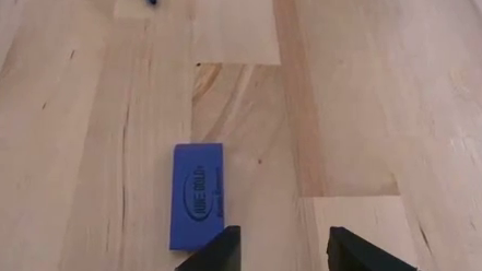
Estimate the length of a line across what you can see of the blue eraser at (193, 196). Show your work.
Actual span ~ 2.0 cm
Edge pixels: (173, 196), (223, 196)
Apparent span = 223 - 173 = 50 px
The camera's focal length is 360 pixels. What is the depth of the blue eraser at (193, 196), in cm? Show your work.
Distance from the camera = focal length * actual span / apparent span = 360 * 2.0 / 50 = 14.4 cm
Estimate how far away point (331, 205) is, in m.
0.152
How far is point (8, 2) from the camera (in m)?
0.195
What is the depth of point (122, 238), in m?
0.137
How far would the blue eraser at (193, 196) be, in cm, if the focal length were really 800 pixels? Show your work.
Distance from the camera = focal length * actual span / apparent span = 800 * 2.0 / 50 = 32.0 cm
